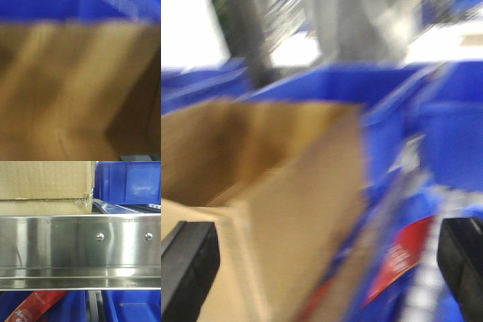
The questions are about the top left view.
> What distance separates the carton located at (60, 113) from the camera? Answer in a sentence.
The camera is 57.0 centimeters from the carton located at (60, 113).
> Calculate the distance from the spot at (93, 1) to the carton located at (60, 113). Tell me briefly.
approx 39.3 centimeters
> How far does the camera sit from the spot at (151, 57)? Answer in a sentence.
The camera is 56.7 centimeters from the spot at (151, 57).
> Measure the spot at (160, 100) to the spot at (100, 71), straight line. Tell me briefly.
Around 10.5 centimeters, point to point.
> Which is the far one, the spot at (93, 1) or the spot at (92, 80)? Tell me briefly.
The spot at (93, 1).
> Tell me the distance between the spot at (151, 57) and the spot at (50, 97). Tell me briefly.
Looks like 16.0 centimeters.
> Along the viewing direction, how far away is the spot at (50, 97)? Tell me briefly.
Somewhere near 55.2 centimeters.
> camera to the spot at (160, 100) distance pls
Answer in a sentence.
It's roughly 58.4 centimeters from the lens.
